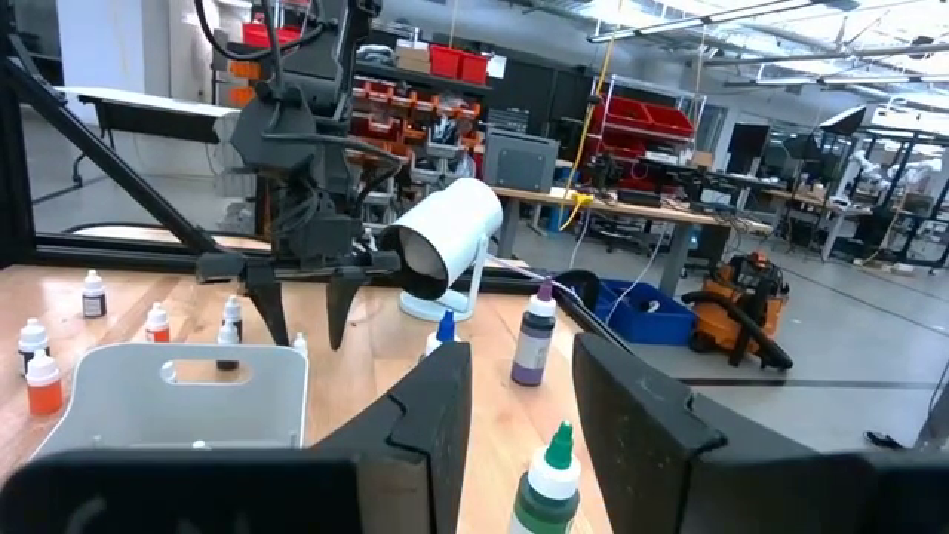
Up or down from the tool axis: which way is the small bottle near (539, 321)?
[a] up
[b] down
[b]
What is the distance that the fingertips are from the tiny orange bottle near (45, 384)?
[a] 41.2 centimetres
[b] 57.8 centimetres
[a]
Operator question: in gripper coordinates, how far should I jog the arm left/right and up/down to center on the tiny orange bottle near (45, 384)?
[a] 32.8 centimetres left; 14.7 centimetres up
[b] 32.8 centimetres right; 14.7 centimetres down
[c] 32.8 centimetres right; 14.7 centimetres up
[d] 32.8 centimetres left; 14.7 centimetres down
[d]
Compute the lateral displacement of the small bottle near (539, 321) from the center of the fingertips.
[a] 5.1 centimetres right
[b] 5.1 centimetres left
[a]
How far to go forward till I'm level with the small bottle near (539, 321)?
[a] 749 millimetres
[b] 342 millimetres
[b]
